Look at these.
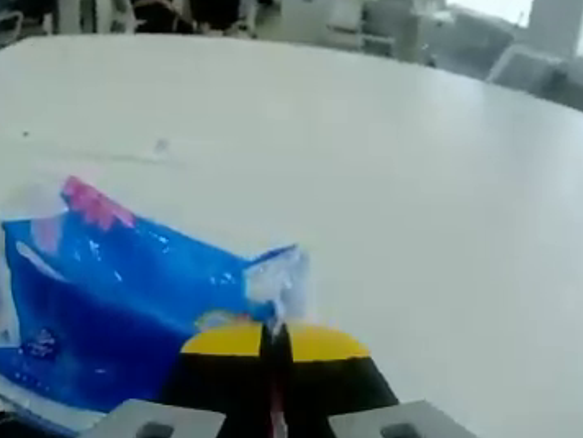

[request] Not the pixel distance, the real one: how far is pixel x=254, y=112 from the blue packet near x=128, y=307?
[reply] My estimate is 389 mm.
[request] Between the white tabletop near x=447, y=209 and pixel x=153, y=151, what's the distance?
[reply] Close to 319 mm.
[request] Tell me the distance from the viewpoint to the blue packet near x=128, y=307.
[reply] Approximately 104 mm.
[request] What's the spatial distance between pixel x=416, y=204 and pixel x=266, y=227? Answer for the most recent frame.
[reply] About 158 mm apart.
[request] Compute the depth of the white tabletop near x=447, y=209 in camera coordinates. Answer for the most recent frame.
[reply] Somewhere near 338 mm.
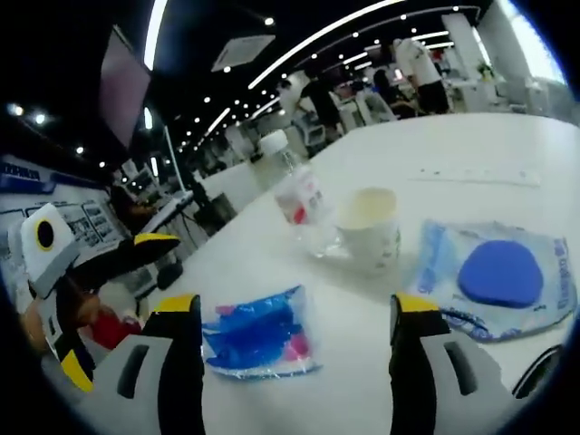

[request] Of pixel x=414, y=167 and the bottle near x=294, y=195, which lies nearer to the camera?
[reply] The bottle near x=294, y=195 is the nearer one.
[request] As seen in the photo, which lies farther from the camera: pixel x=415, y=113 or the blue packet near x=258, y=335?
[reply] Pixel x=415, y=113 is further.
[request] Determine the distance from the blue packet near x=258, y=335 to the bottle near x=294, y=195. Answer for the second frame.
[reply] They're about 157 mm apart.
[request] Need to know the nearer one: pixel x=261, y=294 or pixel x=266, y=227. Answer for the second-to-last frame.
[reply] Pixel x=261, y=294, I think.
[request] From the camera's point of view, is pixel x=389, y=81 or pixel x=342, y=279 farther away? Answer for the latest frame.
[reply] I'd go with pixel x=389, y=81.
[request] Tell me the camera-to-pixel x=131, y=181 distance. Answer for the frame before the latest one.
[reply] 305 mm, roughly.
